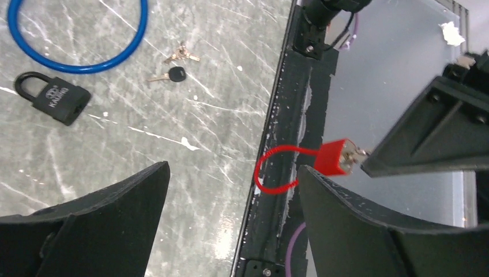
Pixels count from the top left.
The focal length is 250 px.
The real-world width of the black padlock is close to 5 cm.
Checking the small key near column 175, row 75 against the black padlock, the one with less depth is the black padlock.
